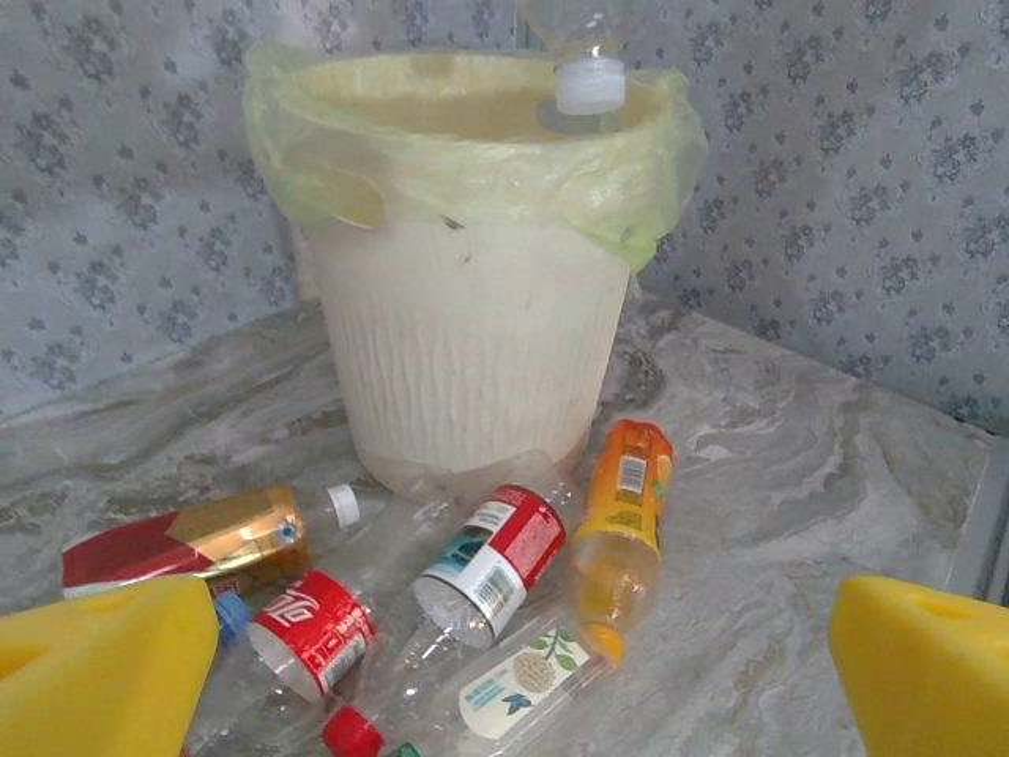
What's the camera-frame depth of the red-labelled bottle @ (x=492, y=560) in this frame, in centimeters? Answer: Approximately 38.8 centimeters
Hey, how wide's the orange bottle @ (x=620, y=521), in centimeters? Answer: Approximately 5.8 centimeters
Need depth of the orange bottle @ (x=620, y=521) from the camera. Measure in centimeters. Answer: Approximately 42.4 centimeters
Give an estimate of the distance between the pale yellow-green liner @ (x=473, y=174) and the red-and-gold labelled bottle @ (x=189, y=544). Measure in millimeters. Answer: Approximately 287 millimeters
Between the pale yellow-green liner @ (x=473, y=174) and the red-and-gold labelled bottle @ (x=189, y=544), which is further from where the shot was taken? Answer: The red-and-gold labelled bottle
